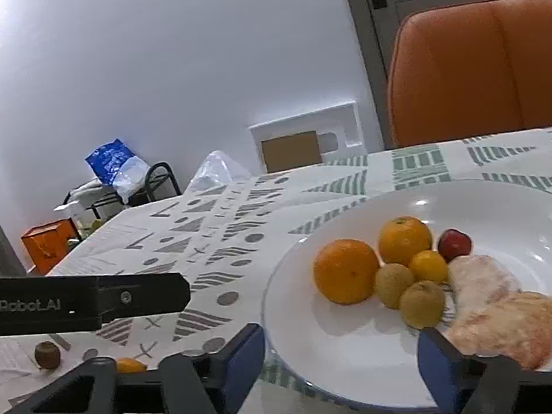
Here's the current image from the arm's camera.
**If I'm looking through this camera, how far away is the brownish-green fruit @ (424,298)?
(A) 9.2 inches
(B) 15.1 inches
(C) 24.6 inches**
A

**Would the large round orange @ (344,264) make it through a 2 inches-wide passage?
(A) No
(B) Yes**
B

